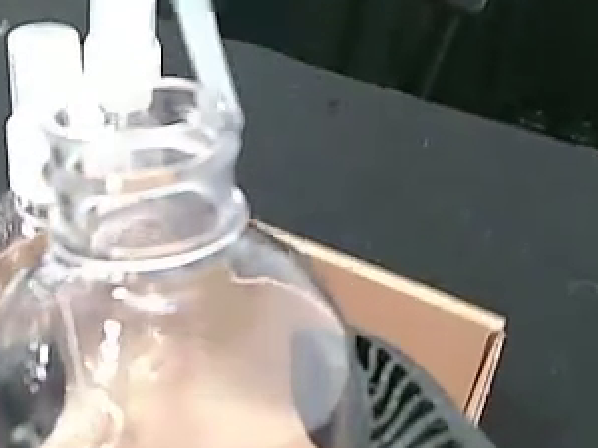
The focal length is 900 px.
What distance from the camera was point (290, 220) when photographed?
38.2 centimetres

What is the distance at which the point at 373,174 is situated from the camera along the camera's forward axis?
1.350 feet

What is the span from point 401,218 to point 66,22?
0.689ft

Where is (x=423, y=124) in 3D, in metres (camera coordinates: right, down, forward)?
(0.060, -0.048, 0.443)

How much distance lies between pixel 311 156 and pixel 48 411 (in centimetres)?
32.0

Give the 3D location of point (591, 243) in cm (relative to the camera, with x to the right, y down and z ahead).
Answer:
(12.1, 0.8, 39.1)

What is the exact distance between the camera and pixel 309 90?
454 mm

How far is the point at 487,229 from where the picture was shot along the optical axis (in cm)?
39.1

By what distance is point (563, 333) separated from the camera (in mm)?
352

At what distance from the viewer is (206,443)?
10.4cm

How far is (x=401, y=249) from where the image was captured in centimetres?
37.6

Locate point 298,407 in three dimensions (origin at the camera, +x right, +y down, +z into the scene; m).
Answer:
(0.000, 0.022, 0.109)

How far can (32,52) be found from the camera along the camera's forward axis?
21.2 cm

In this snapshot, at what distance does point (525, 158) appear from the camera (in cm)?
43.0
